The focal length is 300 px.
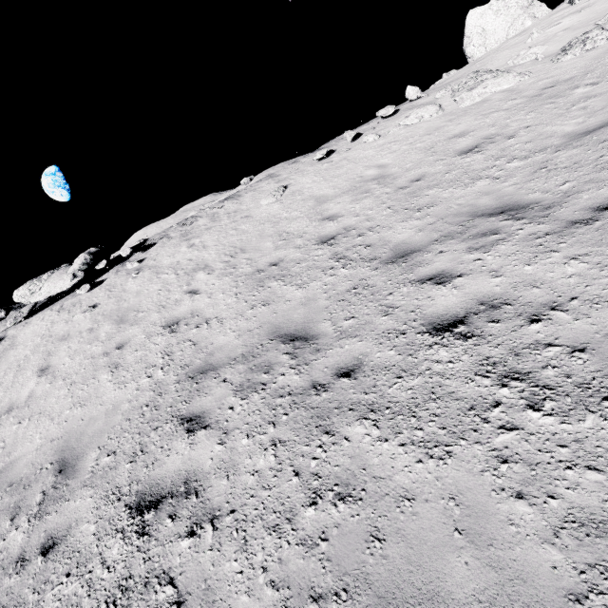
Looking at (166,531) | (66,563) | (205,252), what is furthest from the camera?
(205,252)

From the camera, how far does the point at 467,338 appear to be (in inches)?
135

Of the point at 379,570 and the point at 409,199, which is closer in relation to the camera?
the point at 379,570

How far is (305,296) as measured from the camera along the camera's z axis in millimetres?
5980

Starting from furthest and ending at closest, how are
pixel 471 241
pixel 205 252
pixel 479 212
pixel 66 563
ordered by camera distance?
pixel 205 252 > pixel 479 212 > pixel 471 241 > pixel 66 563

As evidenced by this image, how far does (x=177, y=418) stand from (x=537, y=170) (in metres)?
7.59

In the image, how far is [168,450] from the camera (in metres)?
4.07

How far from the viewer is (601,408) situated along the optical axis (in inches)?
91.7

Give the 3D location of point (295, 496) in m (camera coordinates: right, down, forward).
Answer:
(-0.08, 1.81, 2.85)

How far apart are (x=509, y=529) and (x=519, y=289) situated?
2.63m

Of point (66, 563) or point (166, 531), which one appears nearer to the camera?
point (166, 531)

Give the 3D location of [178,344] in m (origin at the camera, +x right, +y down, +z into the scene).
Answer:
(-2.64, 0.85, 6.37)

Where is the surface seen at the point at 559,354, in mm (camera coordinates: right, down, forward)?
(2362, 471, 2814)

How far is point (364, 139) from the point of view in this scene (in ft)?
36.6

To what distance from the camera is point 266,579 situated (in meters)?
2.42

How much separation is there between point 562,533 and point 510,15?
71.1ft

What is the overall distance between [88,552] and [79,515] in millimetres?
687

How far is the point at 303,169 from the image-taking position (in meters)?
12.2

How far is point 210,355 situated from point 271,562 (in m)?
3.70

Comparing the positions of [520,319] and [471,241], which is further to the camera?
[471,241]

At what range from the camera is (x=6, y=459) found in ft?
18.5

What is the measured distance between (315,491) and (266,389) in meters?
1.65

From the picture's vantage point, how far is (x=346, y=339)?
14.4 feet
